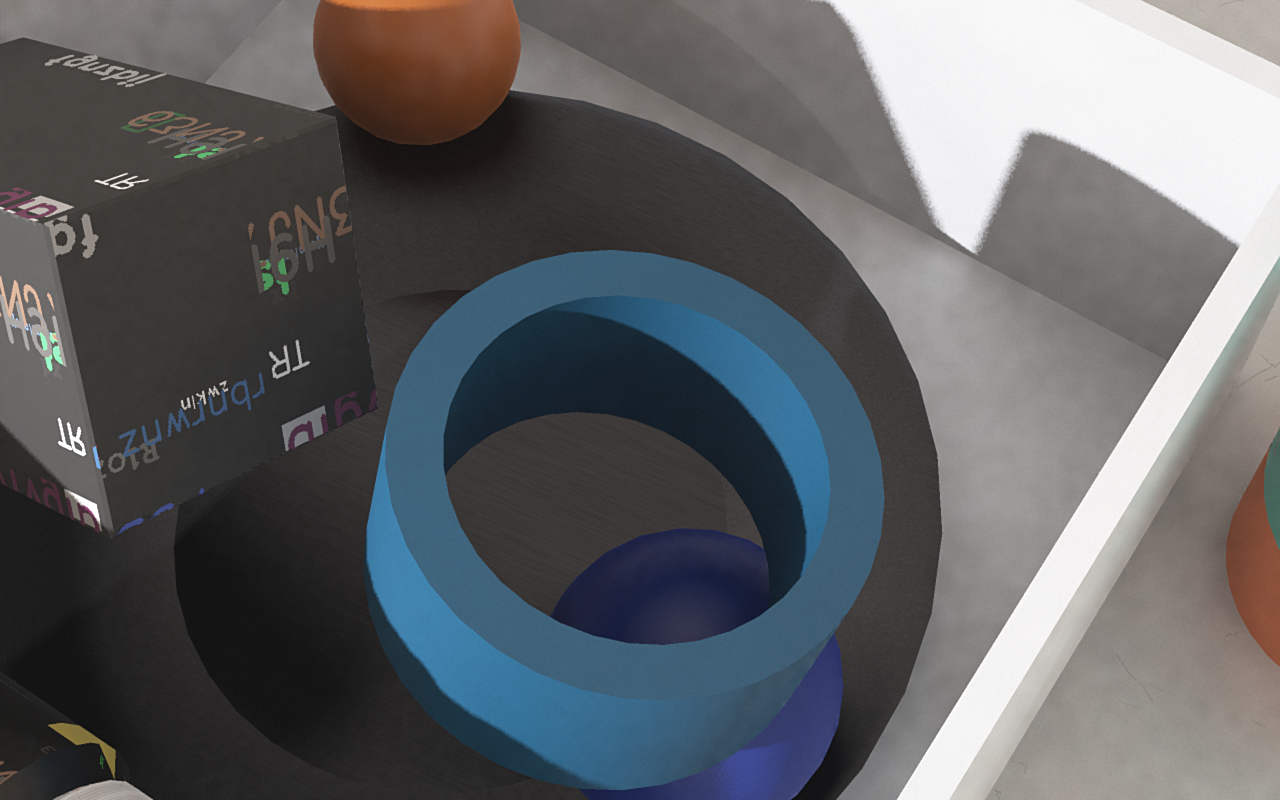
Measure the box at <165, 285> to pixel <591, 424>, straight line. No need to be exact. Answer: 7in.
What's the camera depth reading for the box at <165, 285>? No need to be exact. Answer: 16in.
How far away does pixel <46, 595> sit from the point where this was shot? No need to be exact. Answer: 21in.
